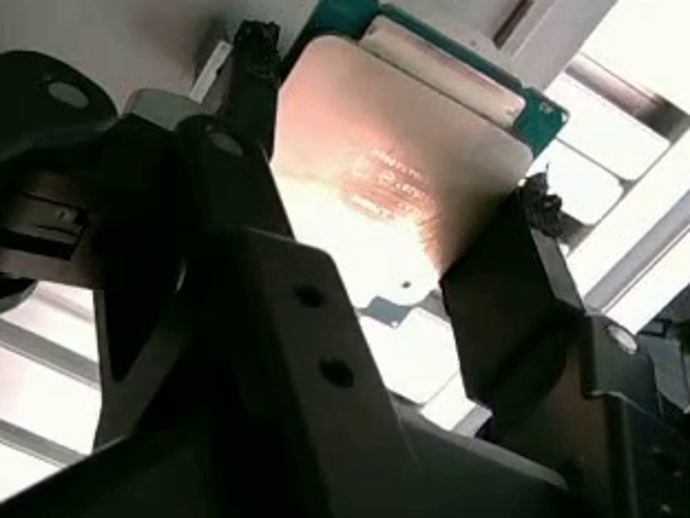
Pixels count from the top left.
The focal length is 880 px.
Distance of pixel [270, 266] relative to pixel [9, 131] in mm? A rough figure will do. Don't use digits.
Thirty-three millimetres.
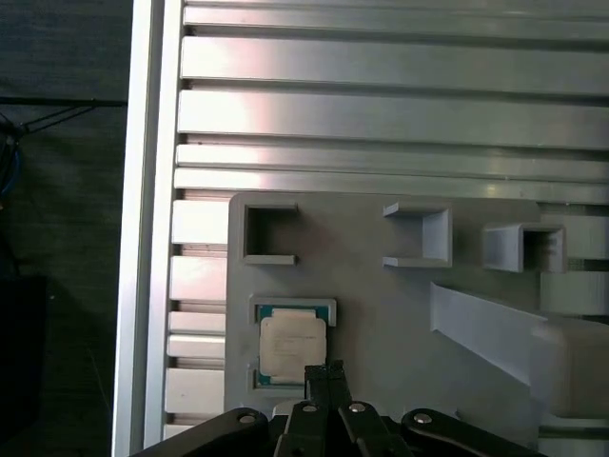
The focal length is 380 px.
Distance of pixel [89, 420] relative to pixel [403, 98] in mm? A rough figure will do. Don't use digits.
One thousand two hundred seventy-one millimetres.
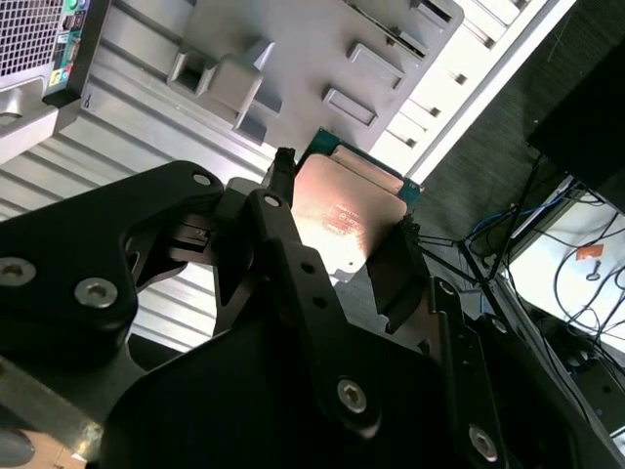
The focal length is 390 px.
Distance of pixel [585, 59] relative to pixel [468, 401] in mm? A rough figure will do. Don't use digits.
One thousand four hundred forty-three millimetres.
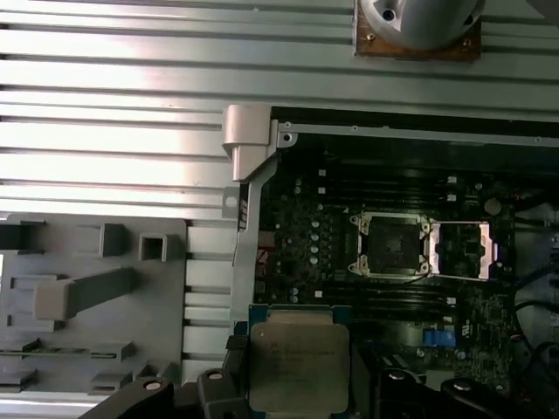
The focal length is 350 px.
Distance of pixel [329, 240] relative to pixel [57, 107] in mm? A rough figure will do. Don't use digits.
Three hundred seventy-six millimetres.
